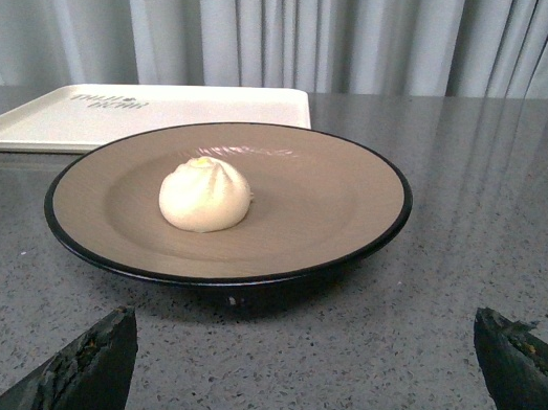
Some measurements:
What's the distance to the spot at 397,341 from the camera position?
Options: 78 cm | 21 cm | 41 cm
21 cm
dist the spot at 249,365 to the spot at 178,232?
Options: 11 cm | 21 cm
11 cm
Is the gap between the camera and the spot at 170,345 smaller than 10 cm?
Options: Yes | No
No
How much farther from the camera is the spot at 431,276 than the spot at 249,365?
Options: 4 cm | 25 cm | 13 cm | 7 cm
7 cm
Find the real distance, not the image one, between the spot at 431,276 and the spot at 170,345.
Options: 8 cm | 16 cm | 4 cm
16 cm
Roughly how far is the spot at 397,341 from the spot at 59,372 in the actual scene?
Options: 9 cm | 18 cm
18 cm
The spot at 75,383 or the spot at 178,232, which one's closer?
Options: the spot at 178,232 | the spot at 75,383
the spot at 75,383
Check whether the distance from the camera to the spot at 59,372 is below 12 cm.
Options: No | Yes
Yes
